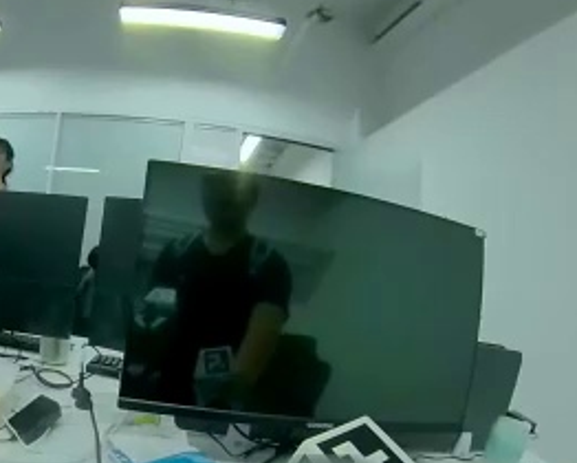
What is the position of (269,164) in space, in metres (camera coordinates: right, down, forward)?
(-0.178, -0.707, 3.713)

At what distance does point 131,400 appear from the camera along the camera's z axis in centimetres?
38.5

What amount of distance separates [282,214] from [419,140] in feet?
9.306

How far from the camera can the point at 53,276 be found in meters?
0.693

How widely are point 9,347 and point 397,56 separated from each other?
13.504ft

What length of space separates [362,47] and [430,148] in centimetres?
180.9

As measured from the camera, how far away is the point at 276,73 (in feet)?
11.879

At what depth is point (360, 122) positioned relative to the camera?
12.817 feet

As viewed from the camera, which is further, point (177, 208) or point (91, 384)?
point (91, 384)

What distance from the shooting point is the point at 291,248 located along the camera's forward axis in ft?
1.713

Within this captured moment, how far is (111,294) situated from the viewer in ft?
2.331

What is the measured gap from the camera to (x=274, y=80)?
3606 millimetres

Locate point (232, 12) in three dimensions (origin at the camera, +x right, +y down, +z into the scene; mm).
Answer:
(-298, -1712, 2529)

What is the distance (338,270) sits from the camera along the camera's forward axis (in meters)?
0.545

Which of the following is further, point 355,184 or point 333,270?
point 355,184

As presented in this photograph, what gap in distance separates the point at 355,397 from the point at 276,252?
262mm

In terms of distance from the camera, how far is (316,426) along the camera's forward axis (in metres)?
0.485

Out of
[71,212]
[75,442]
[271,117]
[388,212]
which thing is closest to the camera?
[75,442]

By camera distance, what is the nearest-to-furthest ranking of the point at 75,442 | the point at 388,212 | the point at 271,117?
1. the point at 75,442
2. the point at 388,212
3. the point at 271,117

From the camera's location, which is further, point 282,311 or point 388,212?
point 388,212

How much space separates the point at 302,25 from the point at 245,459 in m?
3.119

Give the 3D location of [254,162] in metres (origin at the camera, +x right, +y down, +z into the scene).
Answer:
(-0.332, -0.727, 3.645)

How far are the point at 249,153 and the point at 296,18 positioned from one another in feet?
4.771
